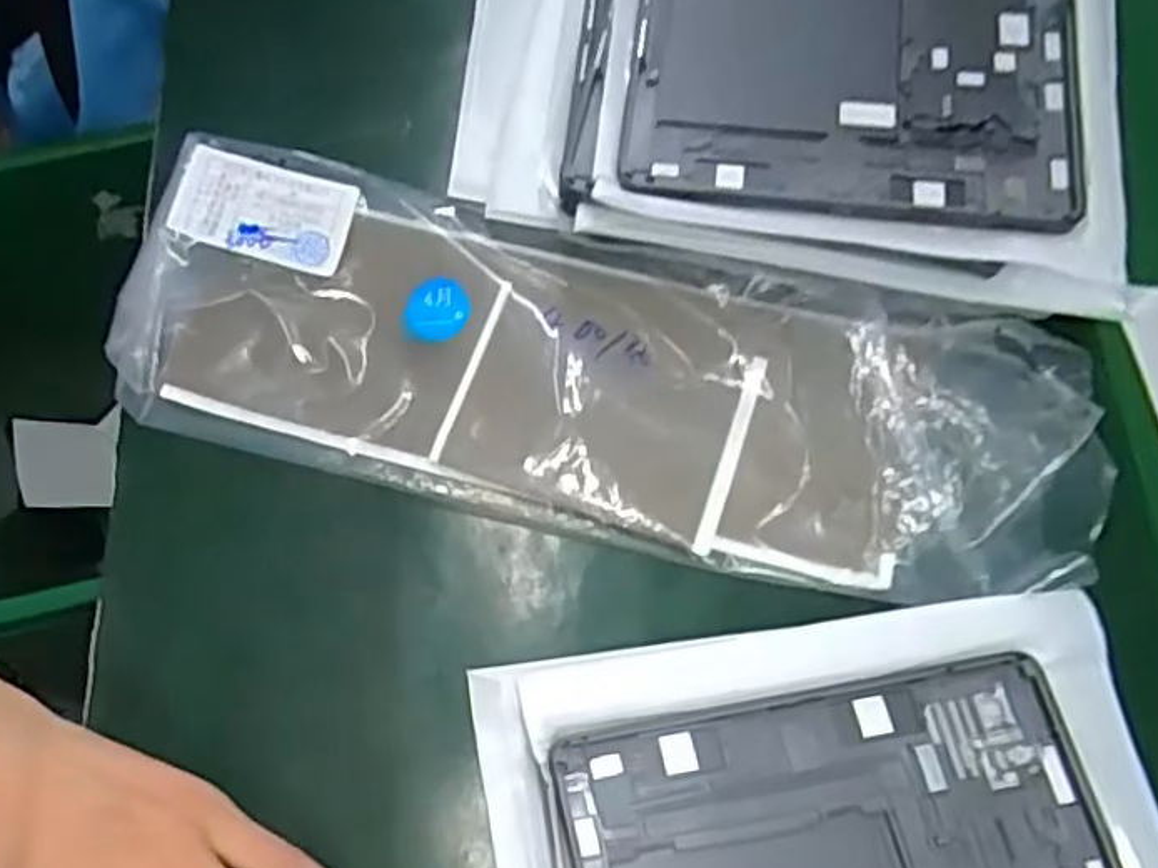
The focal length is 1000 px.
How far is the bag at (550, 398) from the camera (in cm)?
38.7
